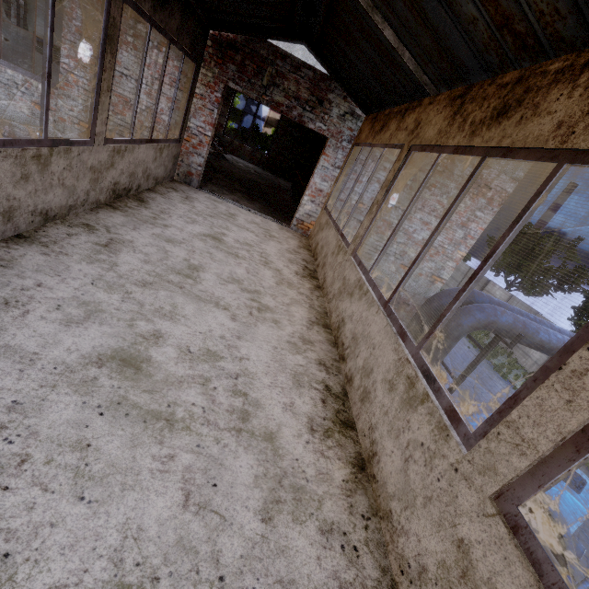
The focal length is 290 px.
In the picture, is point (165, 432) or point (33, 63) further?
point (33, 63)

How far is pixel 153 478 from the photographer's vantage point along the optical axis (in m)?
1.57

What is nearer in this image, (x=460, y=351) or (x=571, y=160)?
(x=571, y=160)

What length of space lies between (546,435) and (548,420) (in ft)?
0.21

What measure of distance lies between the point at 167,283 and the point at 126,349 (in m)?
1.09

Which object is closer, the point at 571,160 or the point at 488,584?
the point at 488,584

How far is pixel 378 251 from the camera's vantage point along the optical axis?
777 cm

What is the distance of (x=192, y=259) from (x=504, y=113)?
346 cm

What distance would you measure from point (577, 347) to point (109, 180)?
503cm

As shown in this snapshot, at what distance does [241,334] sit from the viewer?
2947mm

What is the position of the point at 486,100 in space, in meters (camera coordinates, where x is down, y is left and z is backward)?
(-1.61, -1.59, -2.44)

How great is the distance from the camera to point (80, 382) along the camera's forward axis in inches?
72.7

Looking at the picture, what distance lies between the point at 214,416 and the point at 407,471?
4.26ft

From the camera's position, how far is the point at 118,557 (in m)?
1.27

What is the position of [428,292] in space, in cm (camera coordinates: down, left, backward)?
(-7, -381, -838)

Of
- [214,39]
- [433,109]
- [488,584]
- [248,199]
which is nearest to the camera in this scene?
[488,584]

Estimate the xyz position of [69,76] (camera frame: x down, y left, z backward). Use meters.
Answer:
(-4.21, 4.36, -5.70)

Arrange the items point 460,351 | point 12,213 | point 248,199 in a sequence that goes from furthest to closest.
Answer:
point 460,351, point 248,199, point 12,213

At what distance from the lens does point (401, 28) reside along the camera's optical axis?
9.64 feet

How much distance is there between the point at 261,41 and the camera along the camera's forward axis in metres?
5.71

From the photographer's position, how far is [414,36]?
9.46 ft

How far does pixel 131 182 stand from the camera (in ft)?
15.6

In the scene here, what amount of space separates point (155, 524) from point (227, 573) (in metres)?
0.41
